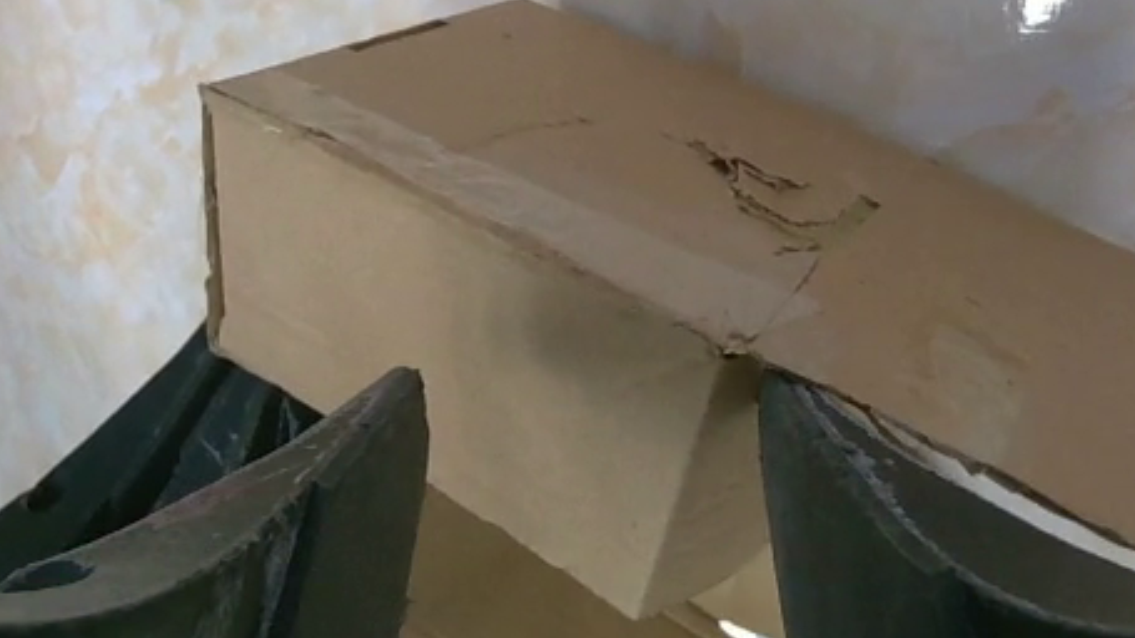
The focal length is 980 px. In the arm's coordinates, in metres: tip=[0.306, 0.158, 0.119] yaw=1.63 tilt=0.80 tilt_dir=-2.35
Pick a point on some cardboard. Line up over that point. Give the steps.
Cardboard: pixel (550, 213)
Going straight down, the gripper lands at: (606, 377)
Gap right in the picture ~ -0.017 m
Gap up in the picture ~ 0.021 m
Picture right, in the arm's axes = (cos(yaw), sin(yaw)) = (cos(1.63), sin(1.63)) = (-0.059, 0.998)
Picture up, in the arm's axes = (-sin(yaw), cos(yaw)) = (-0.998, -0.059)
Move = gap right * picture right + gap up * picture up = -0.017 * (-0.059, 0.998) + 0.021 * (-0.998, -0.059) = (-0.020, -0.018) m
Goal = tip + move = (0.306, 0.158) + (-0.020, -0.018) = (0.286, 0.140) m
Distance to move = sqrt((-0.020)**2 + (-0.018)**2) = 0.027 m
Lined up before the move (within 0.02 m)? 0.027 >= 0.02, so no
